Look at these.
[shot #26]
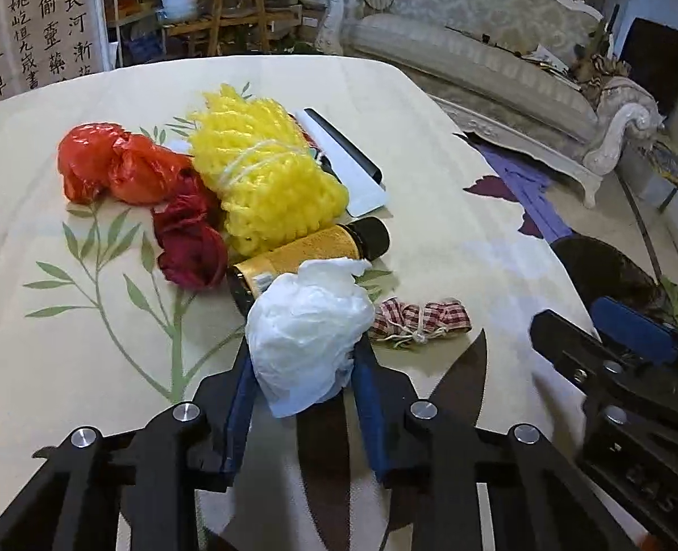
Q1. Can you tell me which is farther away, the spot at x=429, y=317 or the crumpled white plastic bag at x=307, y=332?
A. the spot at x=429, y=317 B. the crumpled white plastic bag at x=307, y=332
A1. A

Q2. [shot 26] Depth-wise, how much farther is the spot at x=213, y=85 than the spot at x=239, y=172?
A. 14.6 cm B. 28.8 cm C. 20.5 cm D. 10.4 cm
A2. A

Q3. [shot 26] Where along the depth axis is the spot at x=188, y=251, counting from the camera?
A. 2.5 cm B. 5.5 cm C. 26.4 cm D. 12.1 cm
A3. D

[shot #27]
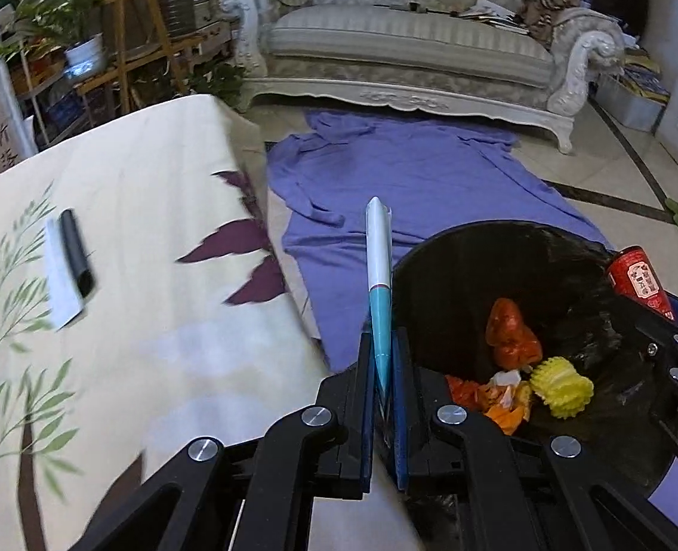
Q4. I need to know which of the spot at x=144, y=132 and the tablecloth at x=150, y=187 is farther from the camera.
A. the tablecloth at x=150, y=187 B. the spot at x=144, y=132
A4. B

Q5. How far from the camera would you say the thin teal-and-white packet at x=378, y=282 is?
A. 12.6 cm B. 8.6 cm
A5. A

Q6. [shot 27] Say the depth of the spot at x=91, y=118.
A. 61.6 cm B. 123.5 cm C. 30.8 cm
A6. B

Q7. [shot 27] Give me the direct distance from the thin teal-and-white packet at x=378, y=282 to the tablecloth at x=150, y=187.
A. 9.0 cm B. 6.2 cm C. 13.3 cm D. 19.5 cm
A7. D

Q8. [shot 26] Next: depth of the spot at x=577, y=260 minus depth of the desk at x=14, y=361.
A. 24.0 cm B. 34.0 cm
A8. A

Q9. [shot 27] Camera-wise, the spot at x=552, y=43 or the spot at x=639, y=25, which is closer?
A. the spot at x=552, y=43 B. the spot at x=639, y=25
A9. A

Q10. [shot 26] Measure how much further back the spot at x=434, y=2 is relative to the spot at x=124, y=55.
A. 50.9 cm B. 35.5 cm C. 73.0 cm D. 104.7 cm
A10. A

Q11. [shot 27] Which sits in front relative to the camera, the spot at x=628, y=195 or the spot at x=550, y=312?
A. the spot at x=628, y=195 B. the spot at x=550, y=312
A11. B

